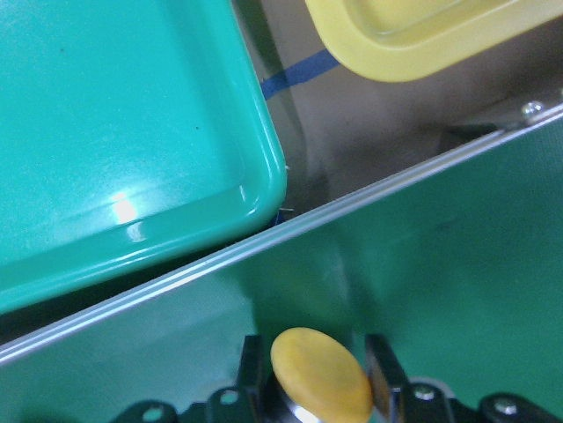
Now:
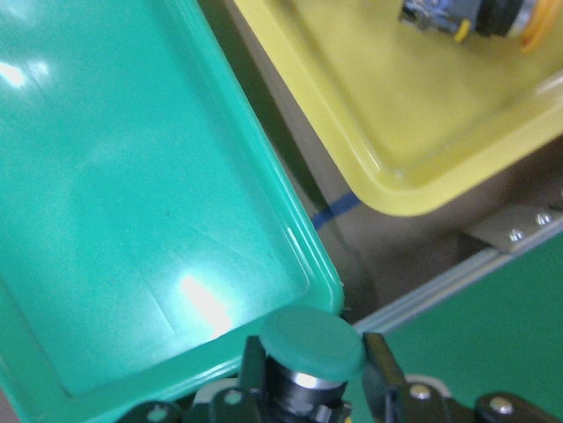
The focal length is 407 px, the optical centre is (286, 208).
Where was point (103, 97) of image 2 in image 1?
out of view
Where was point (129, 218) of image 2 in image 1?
[8, 52]
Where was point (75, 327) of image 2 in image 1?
out of view
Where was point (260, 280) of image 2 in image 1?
[182, 160]
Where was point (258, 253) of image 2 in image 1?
[183, 123]
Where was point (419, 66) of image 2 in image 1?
out of view
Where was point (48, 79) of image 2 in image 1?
out of view
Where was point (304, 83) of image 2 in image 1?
out of view
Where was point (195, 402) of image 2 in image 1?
on the gripper
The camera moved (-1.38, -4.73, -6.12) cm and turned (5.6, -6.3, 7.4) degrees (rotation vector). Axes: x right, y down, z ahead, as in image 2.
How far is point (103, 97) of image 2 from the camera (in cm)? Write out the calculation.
Match in image 1: out of view, so can't triangulate
Estimated depth ≈ 27.2 cm
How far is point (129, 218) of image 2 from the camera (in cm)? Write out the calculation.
Match in image 1: (8, 52)
Lens distortion: small
Corrected for the turn = (8, 52) rotated by (-5.6, 6.3, -7.4) degrees = (62, 135)
Parallax in y = 135 - 218 = -83 px
Pixels from centre = 135 - 208 = -73 px
Depth = (focal length × move down - pixels from centre × move ahead) / parallax = (407 × (-4.73) - (-73) × (-6.12)) / (-83) = (-1925.11 - 446.76) / (-83) = -2371.87 / (-83) = 28.6 cm
